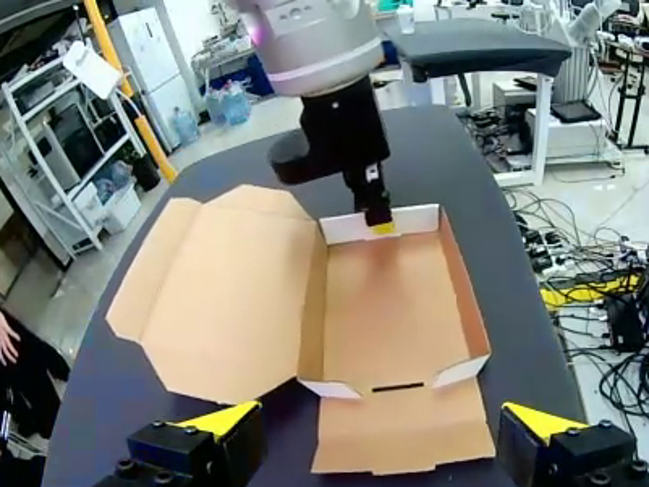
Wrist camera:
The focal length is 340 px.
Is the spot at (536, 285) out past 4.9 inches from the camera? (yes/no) yes
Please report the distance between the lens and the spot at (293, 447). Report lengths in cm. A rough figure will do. around 25 centimetres
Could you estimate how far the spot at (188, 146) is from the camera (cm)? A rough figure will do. around 380 centimetres
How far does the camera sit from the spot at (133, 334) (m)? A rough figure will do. around 0.26 metres
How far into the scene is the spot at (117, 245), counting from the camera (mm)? around 2543 millimetres
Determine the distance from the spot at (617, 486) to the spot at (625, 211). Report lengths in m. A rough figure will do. around 1.86 metres
